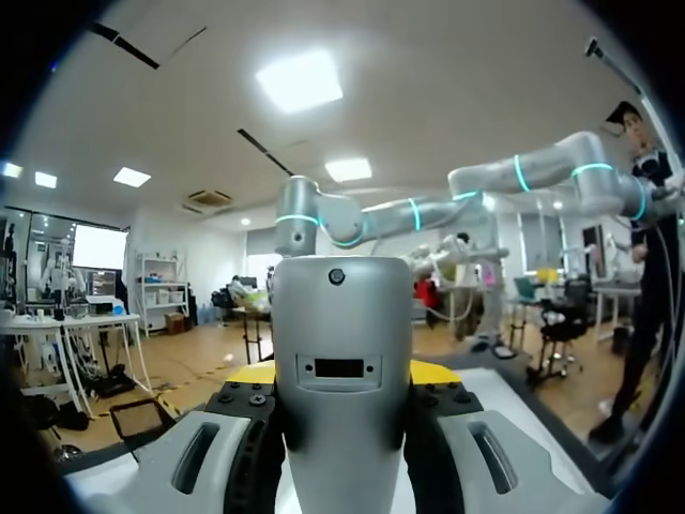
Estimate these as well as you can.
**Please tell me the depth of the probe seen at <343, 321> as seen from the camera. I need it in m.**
0.07

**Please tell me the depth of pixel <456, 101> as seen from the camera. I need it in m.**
1.62

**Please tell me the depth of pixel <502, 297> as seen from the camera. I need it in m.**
1.77

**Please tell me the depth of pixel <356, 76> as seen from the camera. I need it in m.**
1.44

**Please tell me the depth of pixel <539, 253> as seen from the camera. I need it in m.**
3.76

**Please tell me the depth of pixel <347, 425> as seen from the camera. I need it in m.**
0.06

